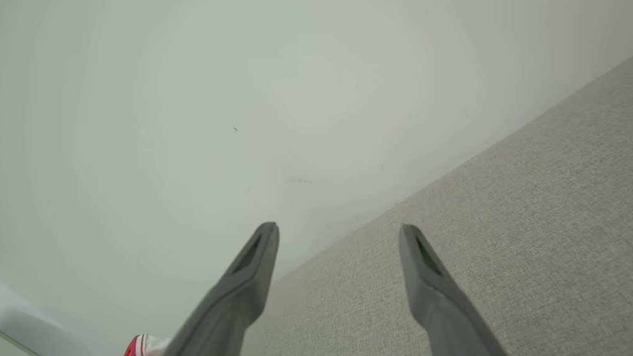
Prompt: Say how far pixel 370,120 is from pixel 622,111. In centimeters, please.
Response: 35.9 centimeters

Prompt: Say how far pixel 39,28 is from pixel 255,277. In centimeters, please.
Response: 77.4 centimeters

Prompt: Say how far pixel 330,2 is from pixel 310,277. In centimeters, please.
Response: 42.2 centimeters

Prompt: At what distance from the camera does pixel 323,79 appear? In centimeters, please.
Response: 54.4 centimeters

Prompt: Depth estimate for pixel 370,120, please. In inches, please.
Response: 22.1 inches

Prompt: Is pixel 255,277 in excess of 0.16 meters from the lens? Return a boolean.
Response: False

